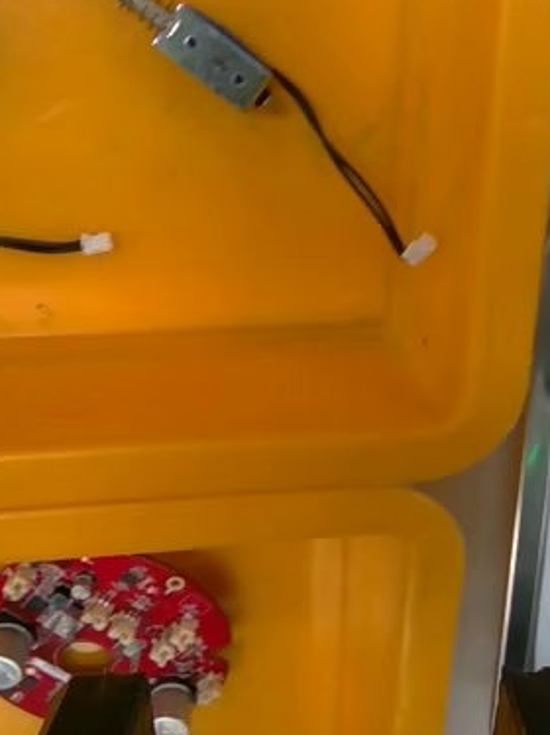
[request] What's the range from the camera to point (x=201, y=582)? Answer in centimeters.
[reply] Its depth is about 28.7 centimeters.
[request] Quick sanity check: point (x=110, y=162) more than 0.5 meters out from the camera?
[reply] No
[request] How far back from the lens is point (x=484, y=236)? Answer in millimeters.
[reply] Looks like 176 millimeters.
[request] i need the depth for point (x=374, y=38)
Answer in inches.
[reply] 8.5 inches.
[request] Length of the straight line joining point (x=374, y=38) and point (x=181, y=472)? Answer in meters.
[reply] It comes to 0.133 meters.
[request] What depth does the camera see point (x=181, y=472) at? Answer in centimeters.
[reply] About 19.4 centimeters.
